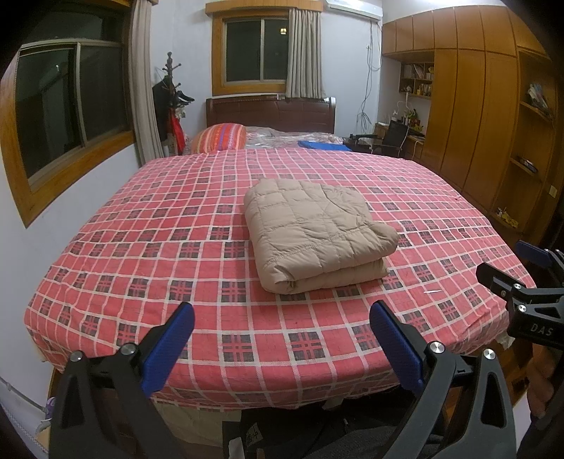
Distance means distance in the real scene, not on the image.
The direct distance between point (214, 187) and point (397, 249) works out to 1.8 feet.
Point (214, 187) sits 2.2 feet from the camera.
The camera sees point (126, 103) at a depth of 5.2 feet.
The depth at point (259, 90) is 9.4 feet.
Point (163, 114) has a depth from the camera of 7.2 feet.
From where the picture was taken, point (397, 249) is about 1.4 feet away.
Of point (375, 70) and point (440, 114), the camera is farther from point (375, 70).
